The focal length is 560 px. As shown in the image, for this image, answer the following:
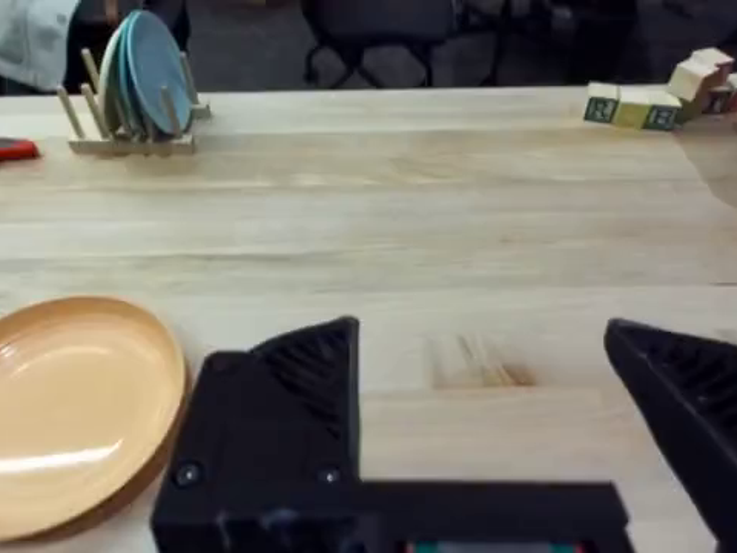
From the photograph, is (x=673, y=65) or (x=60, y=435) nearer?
(x=60, y=435)

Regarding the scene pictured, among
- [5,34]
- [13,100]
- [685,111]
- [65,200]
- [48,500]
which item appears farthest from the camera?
[5,34]

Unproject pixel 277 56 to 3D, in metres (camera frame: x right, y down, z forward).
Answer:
(-0.425, -1.022, 2.600)

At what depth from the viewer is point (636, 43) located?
105.97 inches

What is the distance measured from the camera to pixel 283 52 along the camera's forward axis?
2625 mm

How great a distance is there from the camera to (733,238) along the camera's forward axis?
49.4cm

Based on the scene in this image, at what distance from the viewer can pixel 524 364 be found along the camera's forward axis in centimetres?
40.7

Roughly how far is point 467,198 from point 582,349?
7.25 inches

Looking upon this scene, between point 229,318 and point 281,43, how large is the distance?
2547 mm

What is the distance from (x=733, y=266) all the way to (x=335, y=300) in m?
0.332

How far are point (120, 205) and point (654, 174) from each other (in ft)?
1.699

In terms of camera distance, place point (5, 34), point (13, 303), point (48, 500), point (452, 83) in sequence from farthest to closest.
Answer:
1. point (452, 83)
2. point (5, 34)
3. point (13, 303)
4. point (48, 500)

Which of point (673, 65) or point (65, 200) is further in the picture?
point (673, 65)

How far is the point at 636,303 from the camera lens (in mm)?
446

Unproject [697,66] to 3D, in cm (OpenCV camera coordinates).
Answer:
(33.6, -21.4, 57.9)

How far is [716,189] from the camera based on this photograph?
0.540m

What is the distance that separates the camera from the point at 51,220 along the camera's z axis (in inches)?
20.14

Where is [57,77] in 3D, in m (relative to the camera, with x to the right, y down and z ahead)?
(-0.673, -0.430, 1.204)

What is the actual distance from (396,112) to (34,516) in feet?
1.653

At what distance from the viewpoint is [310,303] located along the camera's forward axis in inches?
17.53

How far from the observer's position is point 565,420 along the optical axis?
1.239 ft

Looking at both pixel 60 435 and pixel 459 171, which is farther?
pixel 459 171

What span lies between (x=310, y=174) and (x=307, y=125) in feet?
0.288
